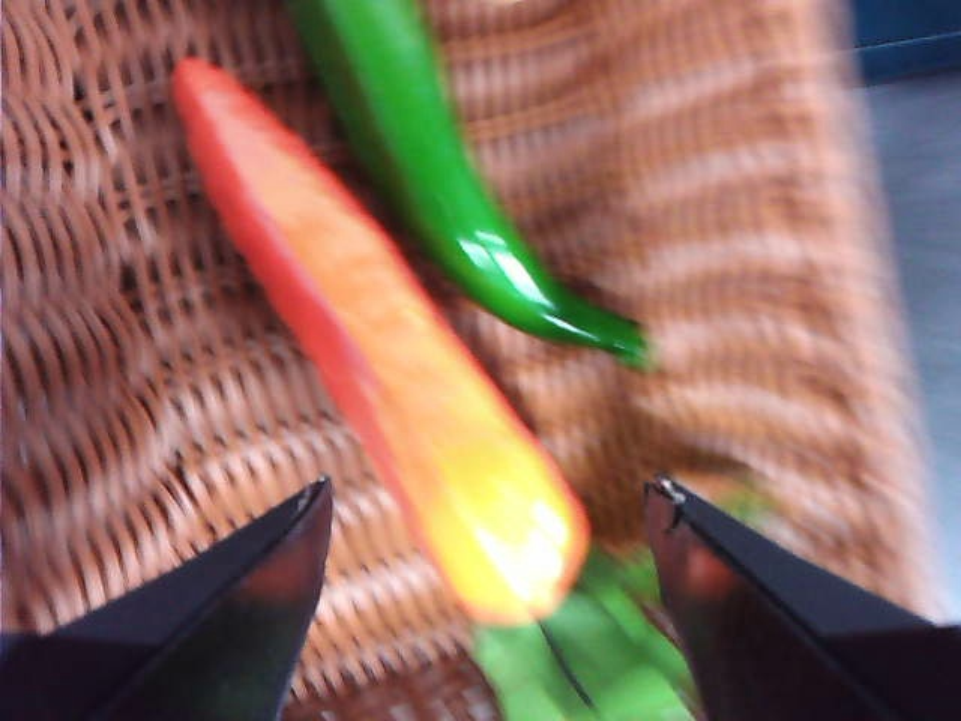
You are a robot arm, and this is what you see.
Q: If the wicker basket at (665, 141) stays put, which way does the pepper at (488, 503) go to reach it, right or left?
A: right
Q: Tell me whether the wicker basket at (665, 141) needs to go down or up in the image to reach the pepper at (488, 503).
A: down
